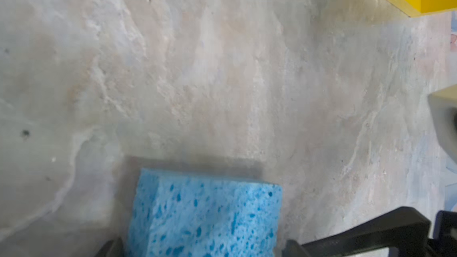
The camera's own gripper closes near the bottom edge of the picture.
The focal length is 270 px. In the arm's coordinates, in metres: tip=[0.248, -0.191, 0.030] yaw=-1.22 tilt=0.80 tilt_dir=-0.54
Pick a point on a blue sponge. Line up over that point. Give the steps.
Blue sponge: pixel (204, 223)
Spot straight below the gripper: (188, 249)
Gap right in the picture ≈ 0.007 m
Gap up in the picture ≈ 0.006 m
Picture right, in the arm's axes = (cos(yaw), sin(yaw)) = (cos(-1.22), sin(-1.22)) = (0.344, -0.939)
Picture up, in the arm's axes = (-sin(yaw), cos(yaw)) = (0.939, 0.344)
Move = gap right · picture right + gap up · picture up = 0.007 · (0.344, -0.939) + 0.006 · (0.939, 0.344) = (0.008, -0.005) m
Target = tip + move = (0.248, -0.191) + (0.008, -0.005) = (0.256, -0.196) m
Distance to move = √(0.008² + (-0.005)²) = 0.009 m
Lined up before the move (within 0.02 m)? 0.009 < 0.02, so yes
